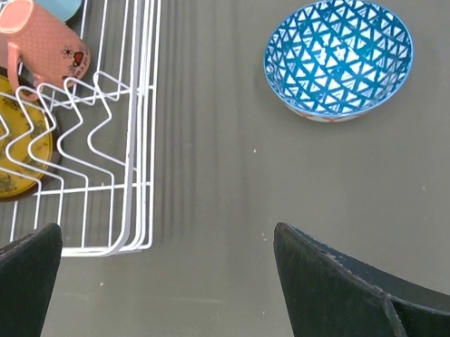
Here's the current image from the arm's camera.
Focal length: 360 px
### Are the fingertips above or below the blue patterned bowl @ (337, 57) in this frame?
The fingertips appear below the blue patterned bowl @ (337, 57) in the frame.

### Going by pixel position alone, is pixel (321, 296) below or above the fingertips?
Pixel (321, 296) appears below the fingertips in the image.

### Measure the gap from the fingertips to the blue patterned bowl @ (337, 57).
Around 29.1 cm to the blue patterned bowl @ (337, 57).

